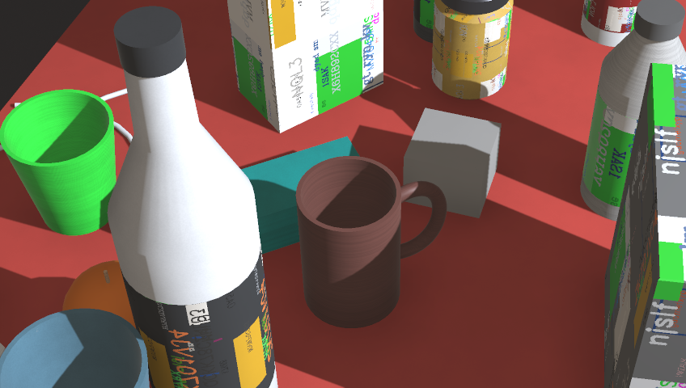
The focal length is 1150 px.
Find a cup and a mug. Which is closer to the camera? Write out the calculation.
Cup: pixel (61, 138), depth ≈ 83.7 cm
Mug: pixel (358, 257), depth ≈ 71.4 cm
Compare the depths: 71.4 < 83.7
Closer: mug
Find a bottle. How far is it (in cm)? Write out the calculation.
Pixel: (185, 225)
Edge pixels: (107, 210), (253, 191)
Span in the image = √((253 − 107)² + (210 − 191)²) = 147 px
True span ≈ 7.4 cm
Distance = focal length × true span / span in the image = 1150 × 7.4 / 147 = 57.9 cm
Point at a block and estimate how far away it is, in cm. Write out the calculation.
Pixel: (454, 159)
Edge pixels: (406, 151), (495, 172)
Span in the image = √((495 − 406)² + (172 − 151)²) = 91 px
True span ≈ 6.9 cm
Distance = focal length × true span / span in the image = 1150 × 6.9 / 91 = 87.2 cm
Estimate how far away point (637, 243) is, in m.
0.633
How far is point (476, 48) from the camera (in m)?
0.874
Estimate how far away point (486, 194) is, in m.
0.842
